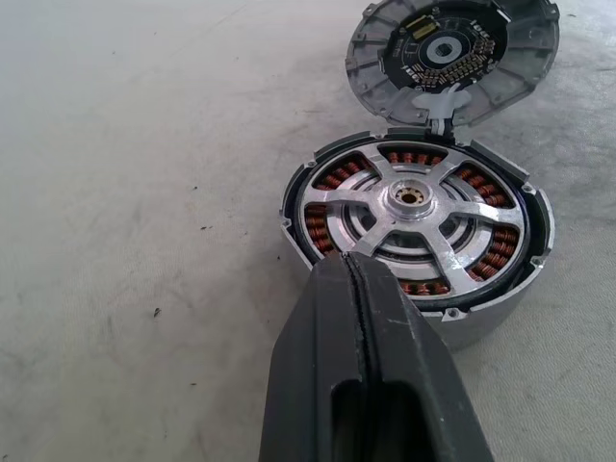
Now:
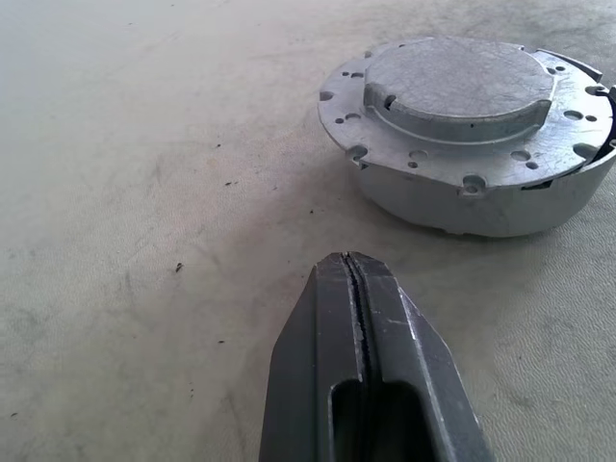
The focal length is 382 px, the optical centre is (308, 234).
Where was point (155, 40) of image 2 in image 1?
[137, 73]
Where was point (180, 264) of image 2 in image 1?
[158, 309]
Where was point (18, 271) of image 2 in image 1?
[6, 315]
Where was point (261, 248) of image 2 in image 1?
[231, 293]
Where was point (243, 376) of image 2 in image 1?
[212, 417]
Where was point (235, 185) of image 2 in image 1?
[209, 229]
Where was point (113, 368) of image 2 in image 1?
[95, 410]
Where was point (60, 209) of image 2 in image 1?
[45, 251]
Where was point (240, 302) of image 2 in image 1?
[211, 346]
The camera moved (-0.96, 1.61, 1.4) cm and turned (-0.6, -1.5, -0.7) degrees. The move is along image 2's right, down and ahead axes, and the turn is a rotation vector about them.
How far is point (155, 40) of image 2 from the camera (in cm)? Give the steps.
In image 1: (137, 73)
Lens distortion: small
With the camera's turn undone = (137, 73) rotated by (0.6, 1.5, 0.7) degrees = (150, 68)
Parallax in y = 68 - 40 = 28 px
Pixels from centre = 68 - 234 = -166 px
Depth = (focal length * move down - pixels from centre * move ahead) / parallax = (382 * 1.61 - (-166) * 1.4) / 28 = (615.02 - (-232.4)) / 28 = 847.42 / 28 = 30.3 cm
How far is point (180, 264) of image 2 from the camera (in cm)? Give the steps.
In image 1: (158, 309)
Lens distortion: small
With the camera's turn undone = (158, 309) rotated by (0.6, 1.5, 0.7) degrees = (169, 302)
Parallax in y = 302 - 264 = 38 px
Pixels from centre = 302 - 234 = 68 px
Depth = (focal length * move down - pixels from centre * move ahead) / parallax = (382 * 1.61 - 68 * 1.4) / 38 = (615.02 - 95.2) / 38 = 519.82 / 38 = 13.7 cm
